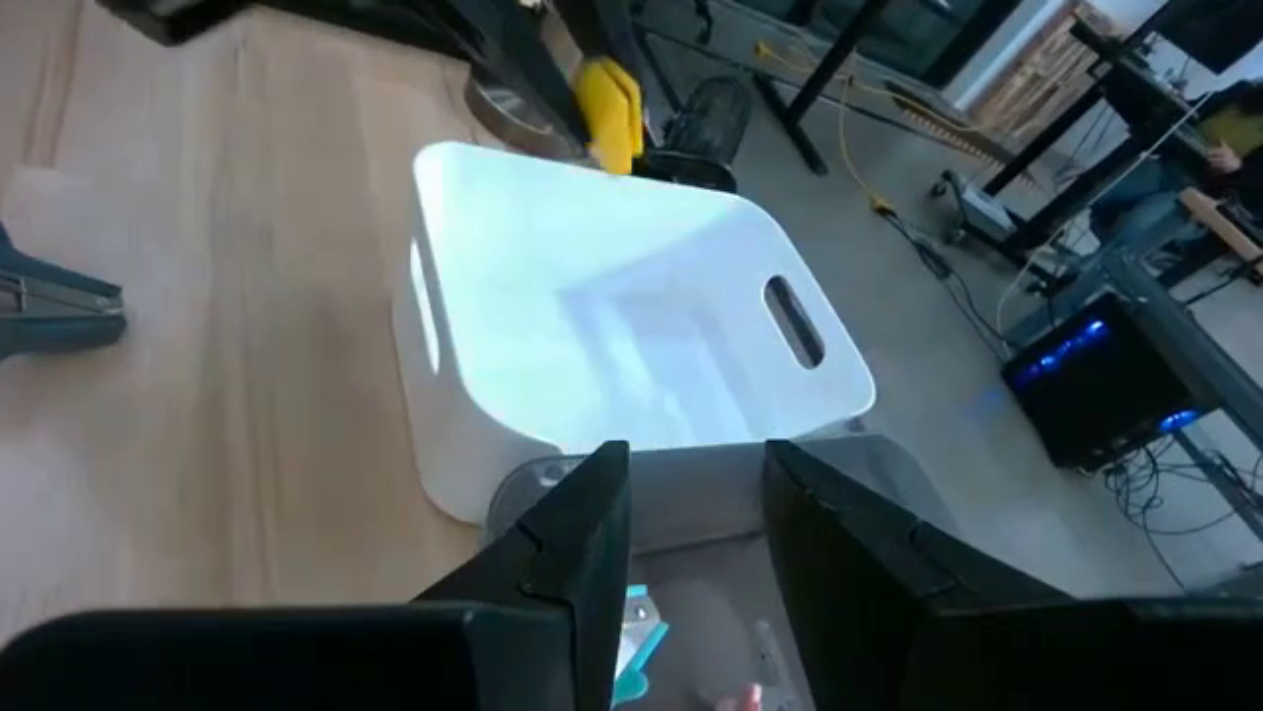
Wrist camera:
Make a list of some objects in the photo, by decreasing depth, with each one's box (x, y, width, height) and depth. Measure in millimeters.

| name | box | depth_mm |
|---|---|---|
| white plastic bin | [393, 142, 481, 381] | 334 |
| gray plastic bin | [485, 434, 470, 277] | 289 |

